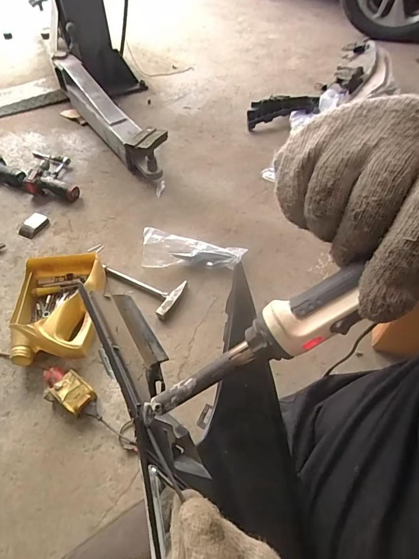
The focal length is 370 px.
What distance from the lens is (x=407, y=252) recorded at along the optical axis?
0.155 meters

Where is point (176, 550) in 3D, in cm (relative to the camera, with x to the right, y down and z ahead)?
(-1.8, 14.1, 19.1)

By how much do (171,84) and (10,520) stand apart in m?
1.842

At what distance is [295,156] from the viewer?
19.1 cm

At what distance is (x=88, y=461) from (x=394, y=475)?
0.619m

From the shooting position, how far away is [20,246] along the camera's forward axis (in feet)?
3.666

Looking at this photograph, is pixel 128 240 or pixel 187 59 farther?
pixel 187 59

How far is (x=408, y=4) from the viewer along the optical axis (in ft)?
6.495

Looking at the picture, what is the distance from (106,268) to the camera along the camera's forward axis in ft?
3.397

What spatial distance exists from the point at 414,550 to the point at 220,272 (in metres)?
0.808

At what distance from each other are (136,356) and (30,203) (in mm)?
1188

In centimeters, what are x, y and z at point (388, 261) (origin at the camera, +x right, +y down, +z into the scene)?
(7.3, -0.8, 15.9)

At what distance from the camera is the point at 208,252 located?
103.6 cm

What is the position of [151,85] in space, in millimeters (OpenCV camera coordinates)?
(-295, -965, 1806)

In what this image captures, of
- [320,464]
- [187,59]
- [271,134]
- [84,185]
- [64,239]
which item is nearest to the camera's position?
[320,464]

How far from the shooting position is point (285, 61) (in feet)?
6.604

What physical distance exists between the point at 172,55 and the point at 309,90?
0.861 meters

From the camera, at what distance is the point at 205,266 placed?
1.041m

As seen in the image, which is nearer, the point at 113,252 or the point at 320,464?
the point at 320,464

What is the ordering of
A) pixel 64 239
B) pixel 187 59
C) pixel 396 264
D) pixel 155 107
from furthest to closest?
pixel 187 59 → pixel 155 107 → pixel 64 239 → pixel 396 264

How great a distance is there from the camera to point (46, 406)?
79.4 centimetres

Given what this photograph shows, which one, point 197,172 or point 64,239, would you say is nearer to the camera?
point 64,239

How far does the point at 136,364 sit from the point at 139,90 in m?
1.842
